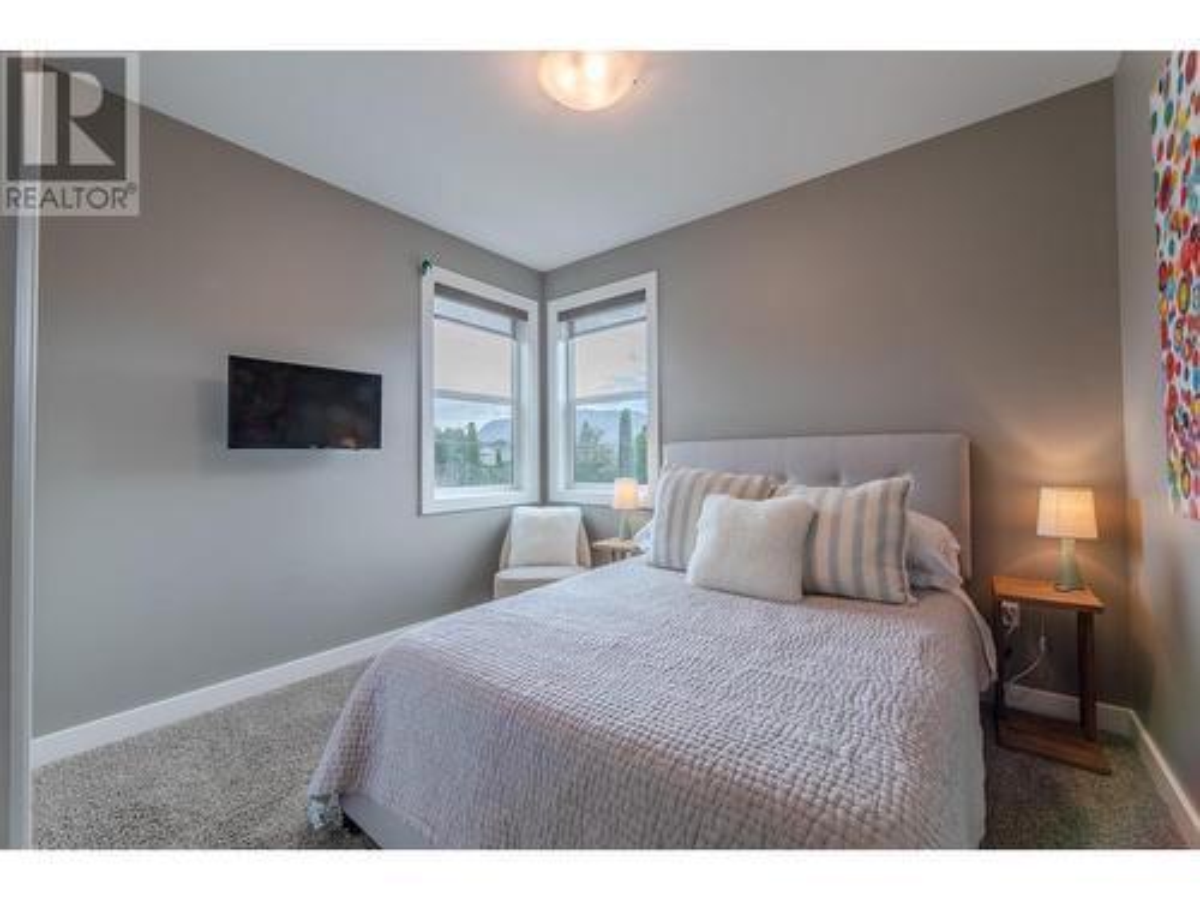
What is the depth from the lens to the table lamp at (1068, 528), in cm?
182.4
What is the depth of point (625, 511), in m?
3.06
